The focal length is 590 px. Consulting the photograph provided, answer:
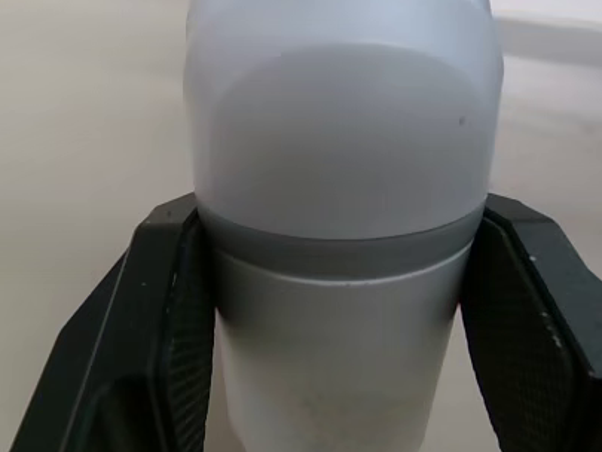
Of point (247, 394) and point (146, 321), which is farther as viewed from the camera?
point (247, 394)

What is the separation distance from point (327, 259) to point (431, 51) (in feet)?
0.087

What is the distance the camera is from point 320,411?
8.8 centimetres

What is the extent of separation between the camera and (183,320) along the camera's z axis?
0.220 ft

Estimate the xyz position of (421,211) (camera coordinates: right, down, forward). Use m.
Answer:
(0.014, -0.002, 0.069)

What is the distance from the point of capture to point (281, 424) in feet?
0.306

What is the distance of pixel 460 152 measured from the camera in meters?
0.069

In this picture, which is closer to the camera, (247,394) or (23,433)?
(23,433)

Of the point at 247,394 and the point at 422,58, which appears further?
the point at 247,394

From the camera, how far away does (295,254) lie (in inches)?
2.78

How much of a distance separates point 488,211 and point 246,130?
0.036 meters

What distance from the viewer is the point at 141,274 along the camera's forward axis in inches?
2.71

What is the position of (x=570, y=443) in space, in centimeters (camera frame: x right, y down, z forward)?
(2.8, 2.2, 6.3)

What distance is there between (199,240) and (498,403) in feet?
0.145

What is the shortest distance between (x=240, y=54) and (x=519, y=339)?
46mm

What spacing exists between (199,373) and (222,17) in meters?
0.045

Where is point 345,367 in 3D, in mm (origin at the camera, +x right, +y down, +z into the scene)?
(6, 19, 82)

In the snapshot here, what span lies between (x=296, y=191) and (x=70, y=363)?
1.19 inches

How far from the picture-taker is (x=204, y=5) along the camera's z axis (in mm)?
72

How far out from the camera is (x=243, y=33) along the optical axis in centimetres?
6.5

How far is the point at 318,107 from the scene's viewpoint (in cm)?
6.3
